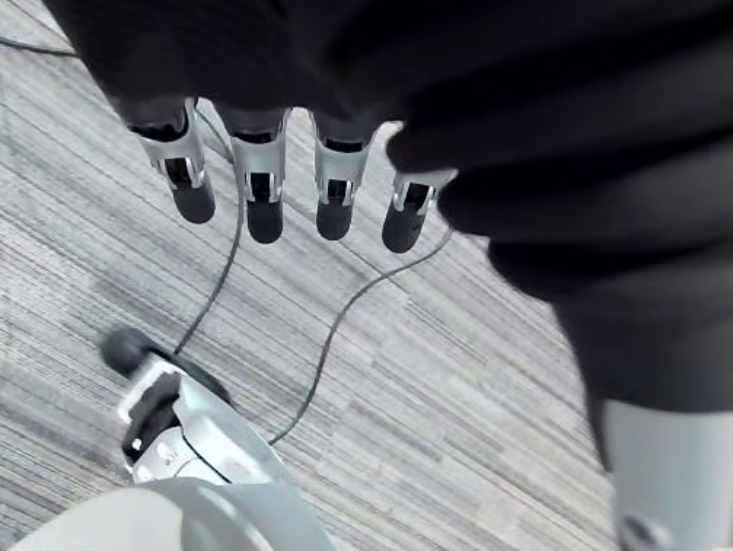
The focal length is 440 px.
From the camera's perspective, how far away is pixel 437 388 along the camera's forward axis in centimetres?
69.3

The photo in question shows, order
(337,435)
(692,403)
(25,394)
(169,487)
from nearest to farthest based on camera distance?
(692,403)
(169,487)
(25,394)
(337,435)

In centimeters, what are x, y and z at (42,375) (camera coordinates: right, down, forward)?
(-39.1, 12.1, 51.2)

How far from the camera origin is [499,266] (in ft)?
0.262

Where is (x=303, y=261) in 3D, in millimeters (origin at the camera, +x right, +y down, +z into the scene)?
(-92, -20, 644)

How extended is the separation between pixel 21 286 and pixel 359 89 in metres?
0.617

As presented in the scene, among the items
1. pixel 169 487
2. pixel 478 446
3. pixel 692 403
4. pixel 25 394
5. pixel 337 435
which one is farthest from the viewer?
pixel 478 446

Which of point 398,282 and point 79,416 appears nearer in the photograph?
point 79,416

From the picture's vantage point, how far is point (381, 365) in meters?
0.666

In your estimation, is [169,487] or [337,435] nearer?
[169,487]

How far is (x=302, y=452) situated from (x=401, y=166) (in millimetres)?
604

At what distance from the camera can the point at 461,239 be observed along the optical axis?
0.744 meters

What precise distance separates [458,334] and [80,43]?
687 mm

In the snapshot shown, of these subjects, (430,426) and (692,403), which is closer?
(692,403)

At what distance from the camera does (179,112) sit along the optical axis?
110 millimetres

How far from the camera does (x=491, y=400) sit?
0.725m

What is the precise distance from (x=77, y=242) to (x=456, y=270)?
1.793 ft

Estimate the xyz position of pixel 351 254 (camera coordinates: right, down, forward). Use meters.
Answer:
(-0.023, -0.032, 0.672)

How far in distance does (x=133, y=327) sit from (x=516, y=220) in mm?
588

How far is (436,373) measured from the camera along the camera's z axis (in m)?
0.696

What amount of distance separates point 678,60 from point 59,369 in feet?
2.089

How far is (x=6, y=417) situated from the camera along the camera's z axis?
0.493 meters

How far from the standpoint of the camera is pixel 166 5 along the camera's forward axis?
0.061 m
